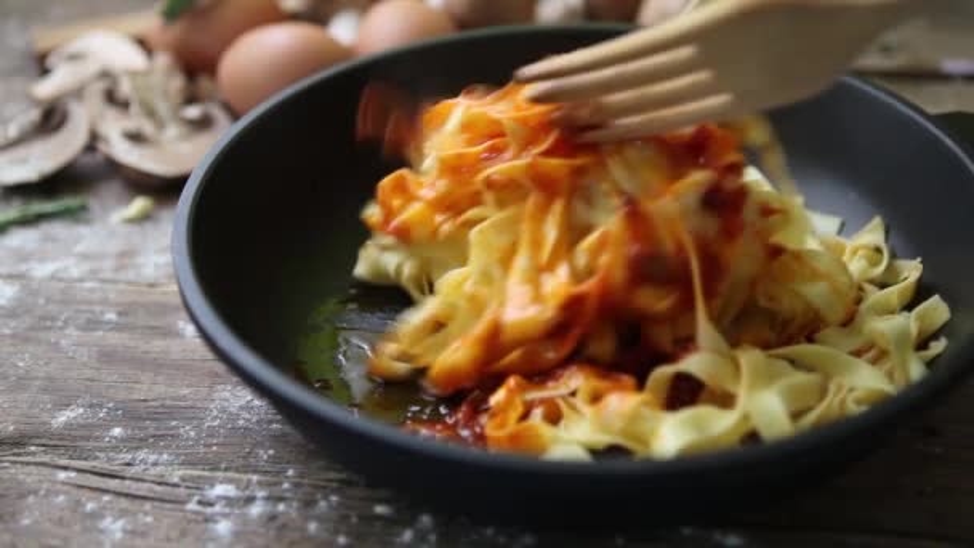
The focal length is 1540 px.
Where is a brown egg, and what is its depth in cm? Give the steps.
Pixel: (274, 61)
Opposite edges: (217, 84), (334, 39)
Span in pixels = √((334 − 217)² + (84 − 39)²) = 125 px
Physical span ≈ 4.9 cm
Depth = focal length × physical span ÷ span in pixels = 1540 × 4.9 ÷ 125 = 60.4 cm
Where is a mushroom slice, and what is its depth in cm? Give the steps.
Pixel: (160, 148)
Opposite edges: (108, 157), (229, 125)
Span in pixels = √((229 − 108)² + (157 − 125)²) = 125 px
Physical span ≈ 4.8 cm
Depth = focal length × physical span ÷ span in pixels = 1540 × 4.8 ÷ 125 = 59.1 cm
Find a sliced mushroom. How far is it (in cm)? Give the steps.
Pixel: (154, 124)
Opposite edges: (85, 98), (212, 145)
Span in pixels = √((212 − 85)² + (145 − 98)²) = 135 px
Physical span ≈ 5.3 cm
Depth = focal length × physical span ÷ span in pixels = 1540 × 5.3 ÷ 135 = 60.5 cm
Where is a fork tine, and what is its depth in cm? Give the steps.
Pixel: (609, 52)
Opposite edges: (515, 79), (697, 20)
Span in pixels = √((697 − 515)² + (79 − 20)²) = 191 px
Physical span ≈ 5.4 cm
Depth = focal length × physical span ÷ span in pixels = 1540 × 5.4 ÷ 191 = 43.5 cm
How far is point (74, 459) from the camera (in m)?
0.46
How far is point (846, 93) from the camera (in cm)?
51.1
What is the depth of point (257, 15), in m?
0.64
